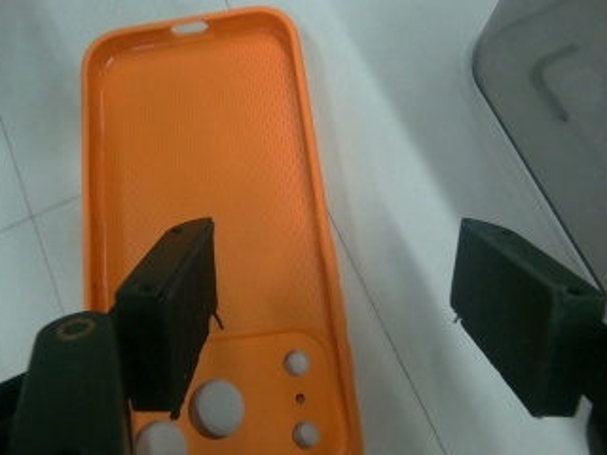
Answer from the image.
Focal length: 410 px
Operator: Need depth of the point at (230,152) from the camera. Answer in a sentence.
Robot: The depth is 5.5 inches.
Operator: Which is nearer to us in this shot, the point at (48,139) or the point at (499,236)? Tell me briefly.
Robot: The point at (499,236), I think.
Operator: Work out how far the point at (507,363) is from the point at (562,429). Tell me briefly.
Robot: Best guess: 2.6 inches.
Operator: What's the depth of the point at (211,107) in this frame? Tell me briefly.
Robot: Roughly 5.6 inches from the viewpoint.
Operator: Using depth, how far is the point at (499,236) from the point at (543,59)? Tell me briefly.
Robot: Around 3.5 inches.
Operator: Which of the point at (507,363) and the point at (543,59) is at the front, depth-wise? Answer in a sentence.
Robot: The point at (507,363) sits closer.
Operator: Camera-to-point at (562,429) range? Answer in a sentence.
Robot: I'd say 4.7 inches.
